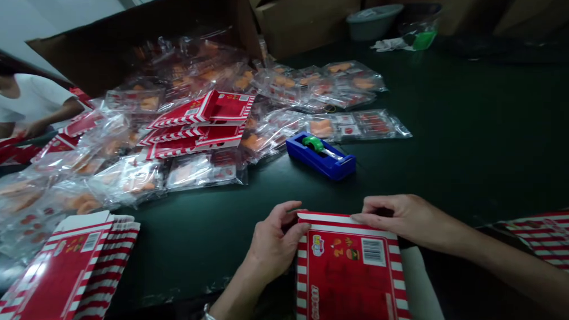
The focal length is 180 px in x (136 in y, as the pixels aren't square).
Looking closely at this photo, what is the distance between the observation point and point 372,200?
10.93 inches

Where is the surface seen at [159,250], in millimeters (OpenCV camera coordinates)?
(-274, 268, 350)

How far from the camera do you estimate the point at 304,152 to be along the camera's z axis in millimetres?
399

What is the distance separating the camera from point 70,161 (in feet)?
1.526

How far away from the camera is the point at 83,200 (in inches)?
14.79

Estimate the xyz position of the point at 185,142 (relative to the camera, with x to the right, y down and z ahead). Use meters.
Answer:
(-0.284, -0.066, 0.470)

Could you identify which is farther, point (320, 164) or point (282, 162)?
point (282, 162)

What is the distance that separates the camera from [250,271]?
0.703 feet

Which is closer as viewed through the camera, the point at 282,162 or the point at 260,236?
the point at 260,236

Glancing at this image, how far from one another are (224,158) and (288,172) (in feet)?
0.548

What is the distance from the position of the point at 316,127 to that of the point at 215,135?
27.4 centimetres

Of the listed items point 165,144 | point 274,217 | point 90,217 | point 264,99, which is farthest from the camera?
point 264,99

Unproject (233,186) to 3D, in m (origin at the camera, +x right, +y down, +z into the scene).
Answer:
(-0.125, 0.086, 0.421)

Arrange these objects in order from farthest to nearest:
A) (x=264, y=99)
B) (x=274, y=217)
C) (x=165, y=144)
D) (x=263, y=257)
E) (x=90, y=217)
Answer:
(x=264, y=99), (x=165, y=144), (x=90, y=217), (x=274, y=217), (x=263, y=257)

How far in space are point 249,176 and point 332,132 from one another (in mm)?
263

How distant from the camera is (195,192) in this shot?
1.363 feet

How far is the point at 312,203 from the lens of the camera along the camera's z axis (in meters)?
0.391

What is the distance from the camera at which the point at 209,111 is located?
1.362 ft

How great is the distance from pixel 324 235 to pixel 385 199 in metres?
0.107

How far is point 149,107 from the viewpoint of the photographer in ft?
1.746

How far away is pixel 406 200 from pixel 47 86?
5.679ft

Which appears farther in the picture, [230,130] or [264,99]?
[264,99]

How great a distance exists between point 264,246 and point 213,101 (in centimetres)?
43.8
